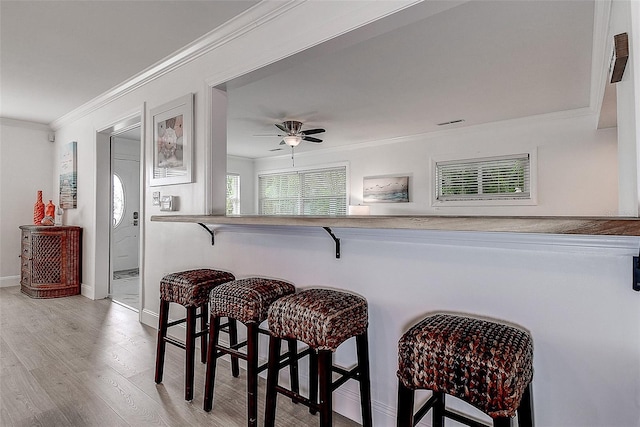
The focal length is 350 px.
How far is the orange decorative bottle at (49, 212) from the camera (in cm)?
468.0
